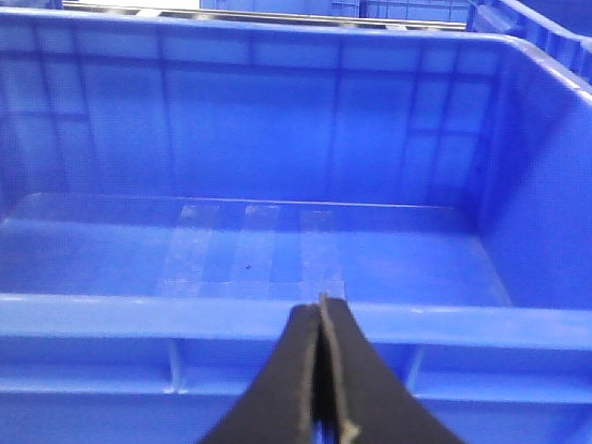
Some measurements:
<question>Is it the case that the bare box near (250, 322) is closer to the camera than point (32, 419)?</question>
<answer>yes</answer>
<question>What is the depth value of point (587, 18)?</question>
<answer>64.1 centimeters</answer>
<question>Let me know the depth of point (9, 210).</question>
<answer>43.4 centimeters</answer>
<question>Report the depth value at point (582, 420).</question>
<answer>16.1 centimeters</answer>
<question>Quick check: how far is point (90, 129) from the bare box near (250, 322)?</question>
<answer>34.4 centimeters</answer>
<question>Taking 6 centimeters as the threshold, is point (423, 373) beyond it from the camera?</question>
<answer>yes</answer>
